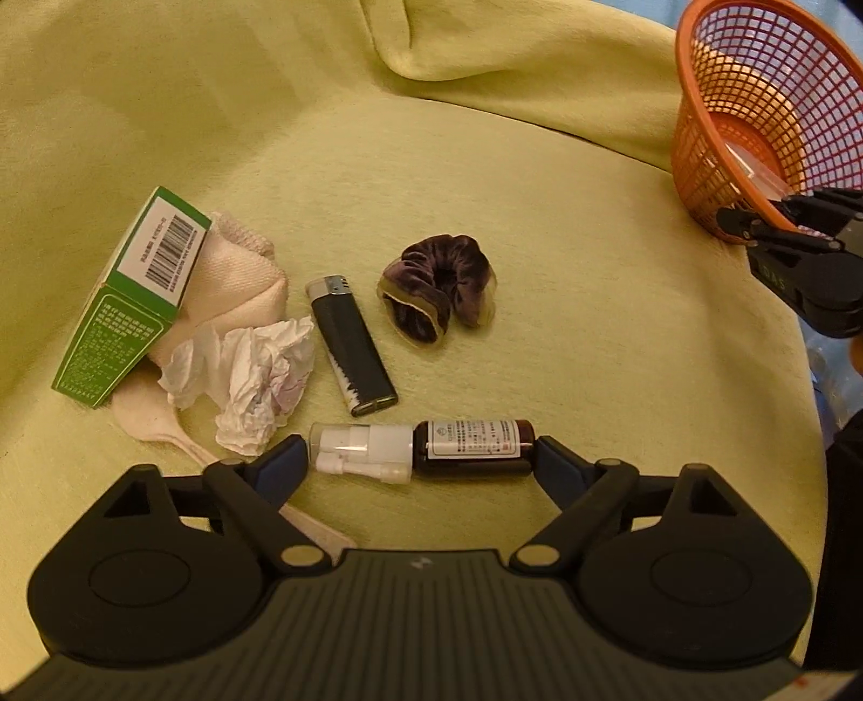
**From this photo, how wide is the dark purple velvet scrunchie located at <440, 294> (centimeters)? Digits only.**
5

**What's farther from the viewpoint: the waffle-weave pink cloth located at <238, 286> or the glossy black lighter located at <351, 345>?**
glossy black lighter

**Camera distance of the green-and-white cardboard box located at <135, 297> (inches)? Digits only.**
4

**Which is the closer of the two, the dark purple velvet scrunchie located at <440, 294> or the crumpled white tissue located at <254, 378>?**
crumpled white tissue

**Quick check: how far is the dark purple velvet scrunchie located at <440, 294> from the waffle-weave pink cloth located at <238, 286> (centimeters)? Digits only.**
9

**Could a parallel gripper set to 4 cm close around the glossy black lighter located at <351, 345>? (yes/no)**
Yes.

